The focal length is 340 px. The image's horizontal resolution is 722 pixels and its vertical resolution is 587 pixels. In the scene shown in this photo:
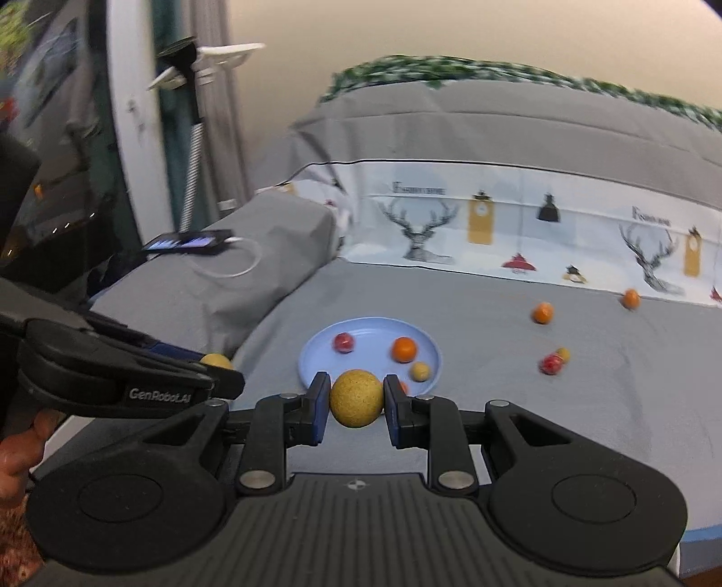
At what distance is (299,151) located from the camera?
2.795ft

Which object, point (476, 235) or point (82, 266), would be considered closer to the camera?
point (476, 235)

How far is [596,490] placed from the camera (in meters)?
0.045

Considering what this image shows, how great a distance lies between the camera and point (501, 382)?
1.420 ft

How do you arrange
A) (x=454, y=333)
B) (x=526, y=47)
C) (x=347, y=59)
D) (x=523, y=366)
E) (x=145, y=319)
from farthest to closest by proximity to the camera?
(x=347, y=59), (x=526, y=47), (x=454, y=333), (x=523, y=366), (x=145, y=319)

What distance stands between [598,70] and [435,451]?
42.33 inches

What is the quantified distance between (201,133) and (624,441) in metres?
1.115

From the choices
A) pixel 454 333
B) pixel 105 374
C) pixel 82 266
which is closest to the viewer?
pixel 105 374

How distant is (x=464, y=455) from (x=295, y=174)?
905 millimetres

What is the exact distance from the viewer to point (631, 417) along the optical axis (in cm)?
32.8

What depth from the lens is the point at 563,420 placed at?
1.174ft

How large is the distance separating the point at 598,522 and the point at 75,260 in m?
2.273

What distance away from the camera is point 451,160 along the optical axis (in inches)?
28.78

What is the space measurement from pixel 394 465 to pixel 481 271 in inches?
19.82

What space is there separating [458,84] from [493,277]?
483mm

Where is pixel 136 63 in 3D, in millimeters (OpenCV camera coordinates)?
(-773, -829, 748)

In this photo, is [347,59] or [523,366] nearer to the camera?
[523,366]

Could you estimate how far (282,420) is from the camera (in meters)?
0.084

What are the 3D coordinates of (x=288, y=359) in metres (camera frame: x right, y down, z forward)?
(-0.109, 0.086, 0.505)

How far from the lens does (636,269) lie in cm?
61.2

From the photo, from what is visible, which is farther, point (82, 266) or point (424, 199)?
point (82, 266)

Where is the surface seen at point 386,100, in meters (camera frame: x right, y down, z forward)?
(0.068, -0.510, 0.741)

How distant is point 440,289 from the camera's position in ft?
2.163
